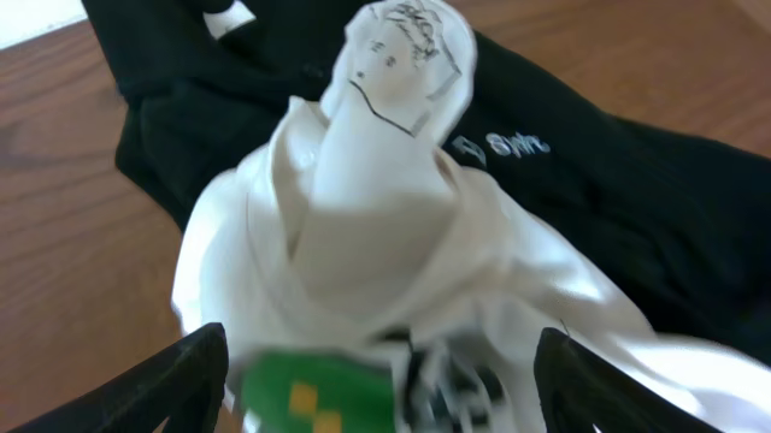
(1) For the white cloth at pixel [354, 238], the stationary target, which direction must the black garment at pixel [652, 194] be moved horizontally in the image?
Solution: Left.
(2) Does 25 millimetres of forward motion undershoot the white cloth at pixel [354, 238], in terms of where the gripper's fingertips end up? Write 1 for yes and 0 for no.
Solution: 1
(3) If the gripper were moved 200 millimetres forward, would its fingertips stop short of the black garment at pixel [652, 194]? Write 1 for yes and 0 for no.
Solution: 0
